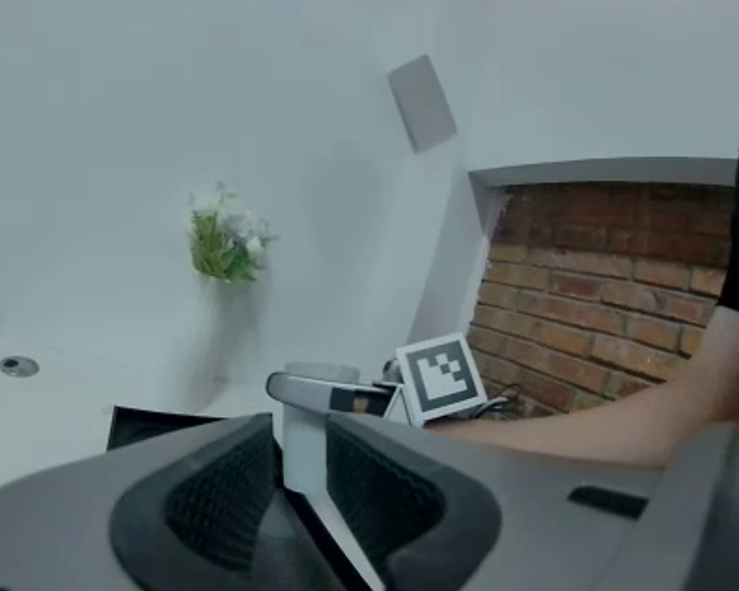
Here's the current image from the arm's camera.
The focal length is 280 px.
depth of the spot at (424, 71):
0.598 metres
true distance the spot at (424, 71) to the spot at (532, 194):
0.418 metres
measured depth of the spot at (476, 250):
0.766 metres
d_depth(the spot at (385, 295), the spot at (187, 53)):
0.363 metres
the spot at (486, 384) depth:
0.694 metres
